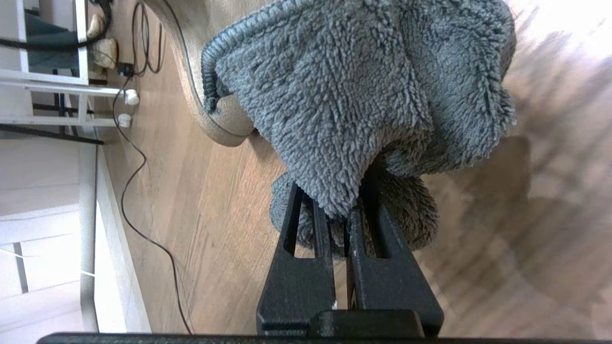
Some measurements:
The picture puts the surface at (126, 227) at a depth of 4ft.
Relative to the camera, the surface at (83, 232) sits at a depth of 7ft.
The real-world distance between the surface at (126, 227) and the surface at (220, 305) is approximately 3ft.
